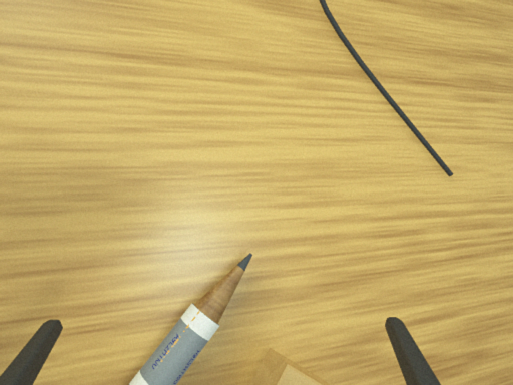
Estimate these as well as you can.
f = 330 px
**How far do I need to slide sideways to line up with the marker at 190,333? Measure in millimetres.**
left 22

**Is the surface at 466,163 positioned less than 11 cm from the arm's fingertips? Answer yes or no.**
no

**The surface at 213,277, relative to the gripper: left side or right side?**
left

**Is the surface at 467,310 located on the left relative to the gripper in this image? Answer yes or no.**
no

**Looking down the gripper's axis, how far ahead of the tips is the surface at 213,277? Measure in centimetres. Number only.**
6.9

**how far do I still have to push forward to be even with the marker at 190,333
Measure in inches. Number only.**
1.5

